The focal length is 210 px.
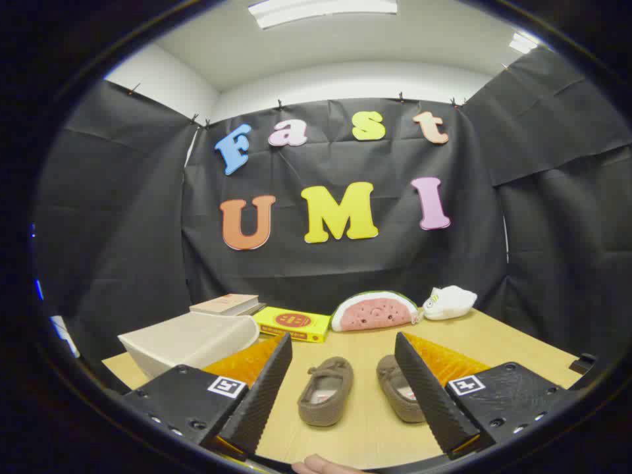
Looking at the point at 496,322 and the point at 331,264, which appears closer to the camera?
the point at 496,322

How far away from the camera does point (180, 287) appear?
3.383 ft

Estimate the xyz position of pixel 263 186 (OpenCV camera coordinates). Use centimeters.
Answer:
(-30.6, -32.2, 114.4)

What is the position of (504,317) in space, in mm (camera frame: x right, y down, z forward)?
(1008, 518, 724)

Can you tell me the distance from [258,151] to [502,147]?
141.4 cm

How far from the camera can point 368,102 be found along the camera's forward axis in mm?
1079

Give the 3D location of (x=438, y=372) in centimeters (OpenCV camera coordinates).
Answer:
(5.8, 8.0, 7.2)

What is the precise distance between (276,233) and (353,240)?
388mm

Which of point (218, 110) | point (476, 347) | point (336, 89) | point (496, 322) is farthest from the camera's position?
point (218, 110)

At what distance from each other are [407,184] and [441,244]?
0.390 metres

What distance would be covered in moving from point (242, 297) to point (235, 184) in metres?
0.762

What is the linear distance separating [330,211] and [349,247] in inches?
8.74

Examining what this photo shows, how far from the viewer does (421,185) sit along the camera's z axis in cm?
95.5

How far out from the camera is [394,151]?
40.09 inches

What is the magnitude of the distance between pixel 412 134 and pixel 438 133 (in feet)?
0.551

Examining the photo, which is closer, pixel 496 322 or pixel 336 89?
pixel 496 322

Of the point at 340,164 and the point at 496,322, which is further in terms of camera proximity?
the point at 340,164

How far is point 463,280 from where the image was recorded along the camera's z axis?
86.2 cm

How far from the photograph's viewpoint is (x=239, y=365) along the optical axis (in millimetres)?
93

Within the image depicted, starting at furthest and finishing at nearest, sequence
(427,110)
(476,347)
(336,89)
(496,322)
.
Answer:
(336,89)
(427,110)
(496,322)
(476,347)

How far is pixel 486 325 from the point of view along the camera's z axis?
0.449m

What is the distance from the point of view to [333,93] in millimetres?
1174

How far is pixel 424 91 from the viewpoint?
3.366 feet
